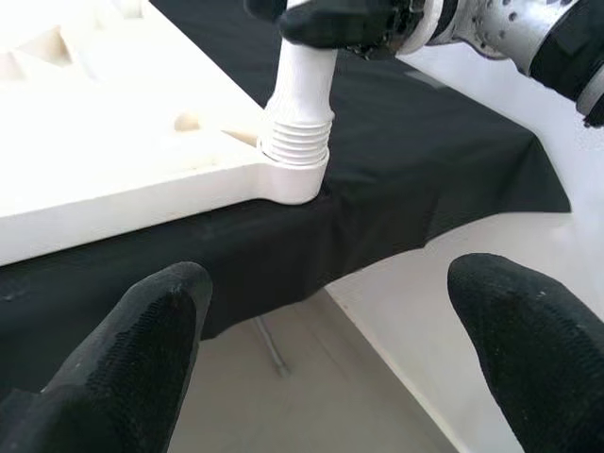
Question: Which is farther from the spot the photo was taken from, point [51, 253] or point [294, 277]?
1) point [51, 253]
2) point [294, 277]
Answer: 2

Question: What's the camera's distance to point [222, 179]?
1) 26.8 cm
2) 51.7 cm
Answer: 1

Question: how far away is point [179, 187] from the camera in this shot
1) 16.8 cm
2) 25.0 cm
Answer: 2

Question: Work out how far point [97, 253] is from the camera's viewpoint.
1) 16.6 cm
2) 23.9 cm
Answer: 2

